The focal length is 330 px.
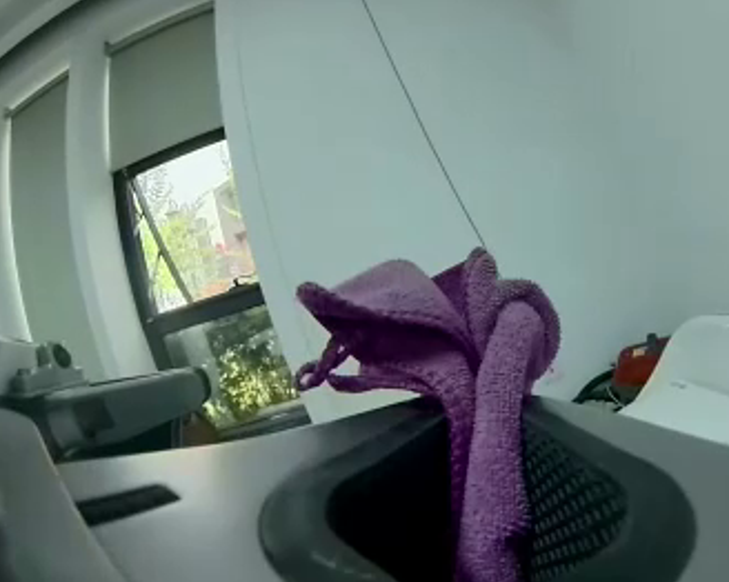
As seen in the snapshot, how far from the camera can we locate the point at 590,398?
1.18 metres

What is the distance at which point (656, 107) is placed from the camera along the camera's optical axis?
754 mm

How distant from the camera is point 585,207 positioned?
1.15 metres

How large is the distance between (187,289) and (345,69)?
4.188 feet

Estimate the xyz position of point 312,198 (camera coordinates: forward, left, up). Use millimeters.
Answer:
(1271, 205, 338)

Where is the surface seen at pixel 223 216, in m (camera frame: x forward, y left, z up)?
(1.651, 0.695, 0.336)

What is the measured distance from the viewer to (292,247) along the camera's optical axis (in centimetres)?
129.5

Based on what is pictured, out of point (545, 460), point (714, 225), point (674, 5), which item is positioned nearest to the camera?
point (545, 460)

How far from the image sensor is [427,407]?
10.0 centimetres

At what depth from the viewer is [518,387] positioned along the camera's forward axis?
0.09 metres

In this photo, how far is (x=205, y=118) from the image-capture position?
1.49m

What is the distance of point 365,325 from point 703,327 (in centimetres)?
102.1

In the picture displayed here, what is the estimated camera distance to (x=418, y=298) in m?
0.11

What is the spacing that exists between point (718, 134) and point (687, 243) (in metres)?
0.45

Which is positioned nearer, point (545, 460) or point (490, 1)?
point (545, 460)

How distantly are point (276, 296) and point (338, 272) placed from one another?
249 millimetres

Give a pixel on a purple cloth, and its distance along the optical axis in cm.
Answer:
(474,389), 9.3 cm

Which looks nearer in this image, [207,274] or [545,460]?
[545,460]
